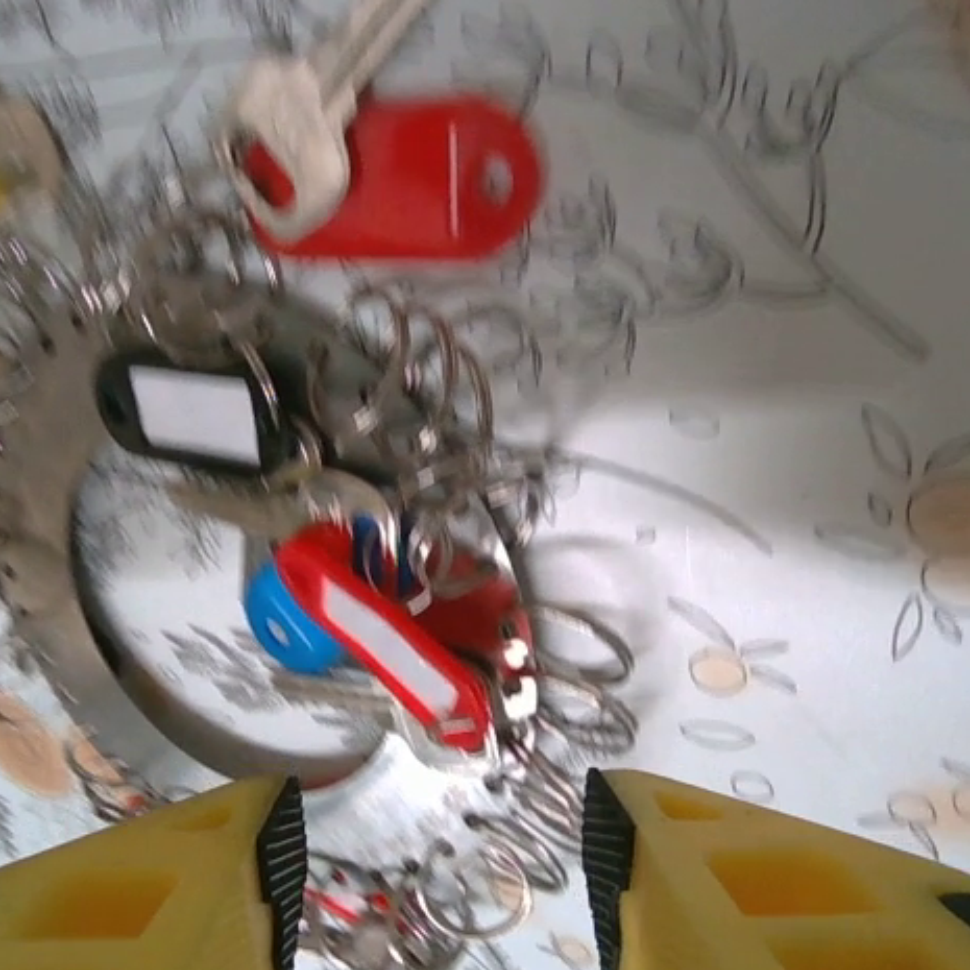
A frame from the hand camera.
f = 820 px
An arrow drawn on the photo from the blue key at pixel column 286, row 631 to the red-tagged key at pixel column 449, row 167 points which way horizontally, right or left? right
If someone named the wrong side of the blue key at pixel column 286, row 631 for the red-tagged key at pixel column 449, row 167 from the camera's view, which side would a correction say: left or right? right
